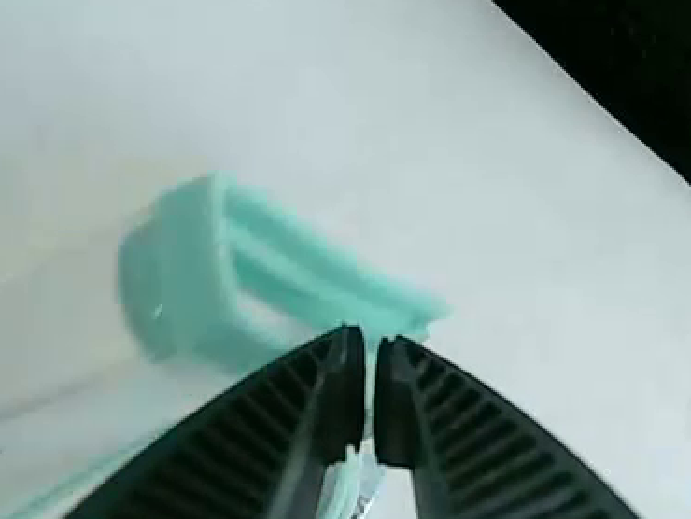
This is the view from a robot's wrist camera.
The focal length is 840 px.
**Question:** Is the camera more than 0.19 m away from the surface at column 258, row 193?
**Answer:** Yes.

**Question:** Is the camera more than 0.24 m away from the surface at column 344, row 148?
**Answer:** Yes.

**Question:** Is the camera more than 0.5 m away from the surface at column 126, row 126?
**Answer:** No.

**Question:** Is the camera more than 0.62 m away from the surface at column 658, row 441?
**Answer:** No.

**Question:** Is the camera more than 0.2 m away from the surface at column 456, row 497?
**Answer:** No.

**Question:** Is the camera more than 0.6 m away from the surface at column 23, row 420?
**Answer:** No.

